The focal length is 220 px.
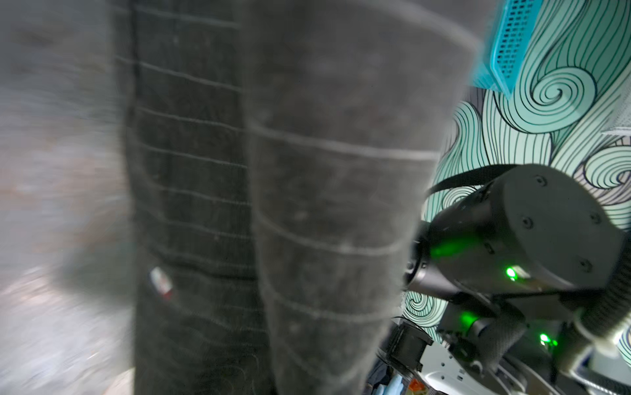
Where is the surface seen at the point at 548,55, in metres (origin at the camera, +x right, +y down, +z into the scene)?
(0.559, -0.325, 0.521)

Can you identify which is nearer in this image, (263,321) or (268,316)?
(268,316)

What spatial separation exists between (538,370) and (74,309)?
0.30 meters

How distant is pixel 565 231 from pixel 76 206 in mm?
257

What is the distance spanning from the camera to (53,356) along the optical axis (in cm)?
14.0

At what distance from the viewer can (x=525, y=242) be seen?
101 mm

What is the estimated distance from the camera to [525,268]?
0.10m

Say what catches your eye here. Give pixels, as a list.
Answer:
- striped cloth (324, 205)

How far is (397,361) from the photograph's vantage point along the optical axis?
43.9 cm

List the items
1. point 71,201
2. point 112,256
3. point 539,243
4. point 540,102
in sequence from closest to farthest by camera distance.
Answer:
point 539,243, point 71,201, point 112,256, point 540,102

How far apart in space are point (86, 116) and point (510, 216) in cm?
22.3

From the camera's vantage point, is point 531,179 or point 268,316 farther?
point 531,179

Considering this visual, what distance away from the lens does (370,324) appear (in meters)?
0.07

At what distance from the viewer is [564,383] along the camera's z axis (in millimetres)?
141

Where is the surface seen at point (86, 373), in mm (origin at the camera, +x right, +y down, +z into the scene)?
(-159, 113, 155)

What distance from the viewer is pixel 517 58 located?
20.94 inches

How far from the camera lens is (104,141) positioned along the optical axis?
0.13m

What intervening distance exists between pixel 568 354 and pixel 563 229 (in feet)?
0.33
